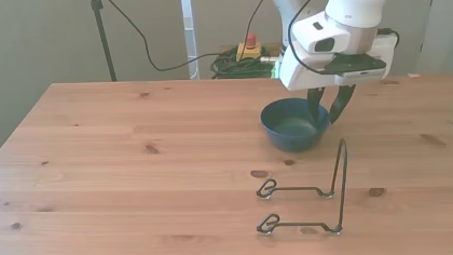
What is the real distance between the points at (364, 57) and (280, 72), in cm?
14.0
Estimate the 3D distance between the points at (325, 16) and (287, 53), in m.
0.081
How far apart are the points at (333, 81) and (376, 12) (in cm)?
13.8
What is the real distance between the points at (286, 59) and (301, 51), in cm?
3.4
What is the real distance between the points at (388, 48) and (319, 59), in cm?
12.6
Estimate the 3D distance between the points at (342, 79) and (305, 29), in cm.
11.7
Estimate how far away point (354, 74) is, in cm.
71.1
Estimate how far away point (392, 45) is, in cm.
69.8
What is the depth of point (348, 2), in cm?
60.5
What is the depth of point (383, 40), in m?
0.699
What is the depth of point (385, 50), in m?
0.699
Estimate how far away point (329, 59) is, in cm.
67.8
